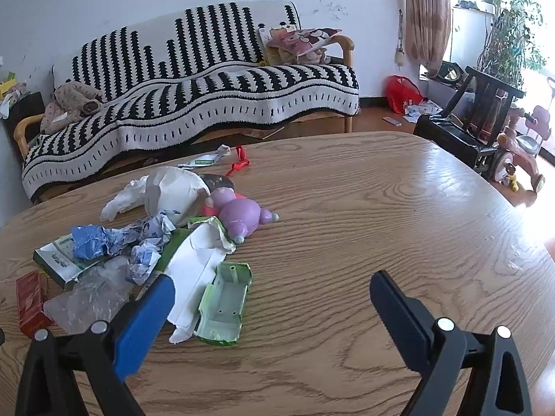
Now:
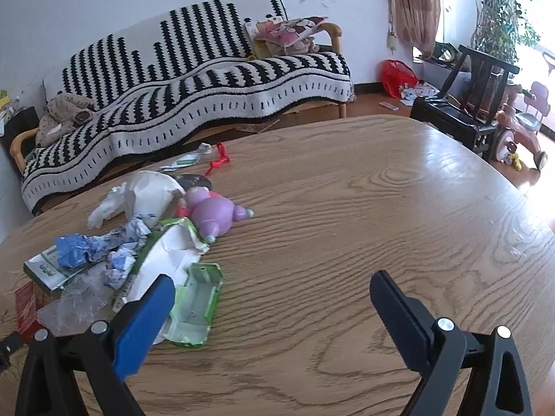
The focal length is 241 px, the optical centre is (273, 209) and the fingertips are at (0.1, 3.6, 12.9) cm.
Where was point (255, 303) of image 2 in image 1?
[283, 303]
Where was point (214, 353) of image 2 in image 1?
[242, 351]
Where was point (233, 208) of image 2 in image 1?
[260, 211]
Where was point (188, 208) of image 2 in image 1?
[215, 207]
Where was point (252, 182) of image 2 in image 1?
[274, 188]
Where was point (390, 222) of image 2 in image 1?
[403, 233]
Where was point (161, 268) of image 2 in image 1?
[189, 265]
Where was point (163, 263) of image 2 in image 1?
[191, 261]
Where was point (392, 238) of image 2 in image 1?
[405, 247]
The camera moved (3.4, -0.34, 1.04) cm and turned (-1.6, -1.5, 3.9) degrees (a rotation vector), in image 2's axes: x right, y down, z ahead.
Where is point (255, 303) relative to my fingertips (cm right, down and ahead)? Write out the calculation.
Match in image 1: (283, 303)
Lens distortion: small
With the camera's turn undone = (283, 303) rotated by (1.6, 1.5, -3.9) degrees = (295, 294)
Parallax in x = 295 - 255 = 40 px
Pixels from centre = 295 - 273 = 22 px
Depth = (focal length * move right - pixels from centre * move ahead) / parallax = (241 * 3.4 - 22 * 1.04) / 40 = (819.4 - 22.88) / 40 = 796.52 / 40 = 19.9 cm
Right of the camera: about -1.6 cm
Down from the camera: about 8.2 cm
From the fingertips = (right, down, depth) - fingertips = (-1.6, 8.2, 19.9) - (0.1, 3.6, 12.9) = (-1.7, 4.6, 7.0) cm
Between the fingers? no
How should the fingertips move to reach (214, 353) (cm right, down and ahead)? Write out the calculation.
Match in image 1: (242, 351)
Lens distortion: too large to triangulate
Depth by eye: about 16.2 cm
Right of the camera: about -4.7 cm
Down from the camera: about 11.4 cm
From the fingertips = (right, down, depth) - fingertips = (-4.7, 11.4, 16.2) - (0.1, 3.6, 12.9) = (-4.8, 7.8, 3.3) cm
Between the fingers? no
